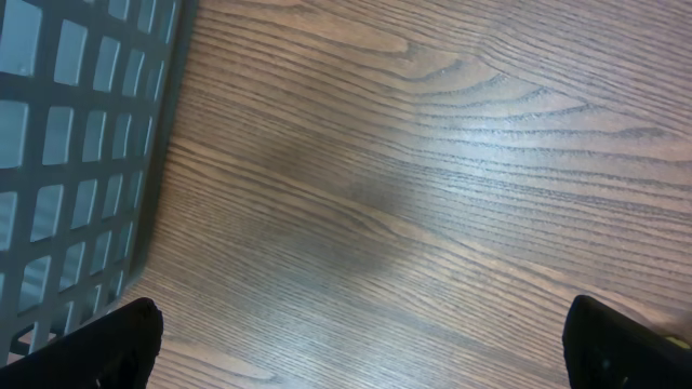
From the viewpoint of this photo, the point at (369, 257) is 10.7 inches away.
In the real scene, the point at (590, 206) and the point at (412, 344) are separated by 6.6 inches, point to point.
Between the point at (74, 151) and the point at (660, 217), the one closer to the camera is the point at (74, 151).
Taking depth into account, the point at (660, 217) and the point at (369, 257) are 8.3 inches apart.
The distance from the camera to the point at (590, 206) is 9.9 inches.
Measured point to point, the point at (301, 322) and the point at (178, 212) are 5.2 inches apart.
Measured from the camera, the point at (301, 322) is 11.2 inches away.
